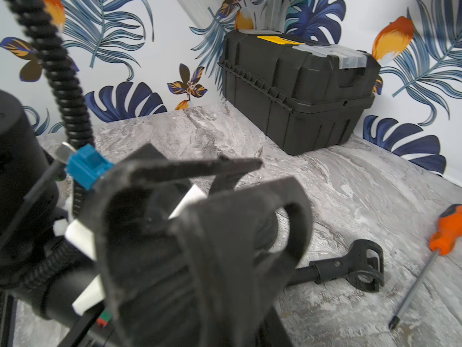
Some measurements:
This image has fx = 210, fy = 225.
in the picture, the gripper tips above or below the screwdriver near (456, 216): Below.
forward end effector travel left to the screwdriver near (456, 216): 19.6 centimetres.
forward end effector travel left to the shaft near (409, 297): 9.8 centimetres.
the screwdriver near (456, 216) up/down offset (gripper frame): Down 9.5 centimetres.
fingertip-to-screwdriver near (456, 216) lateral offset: Right 33.8 centimetres.
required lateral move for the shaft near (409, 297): Right.
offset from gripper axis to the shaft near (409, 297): Right 20.6 centimetres, down 13.1 centimetres.
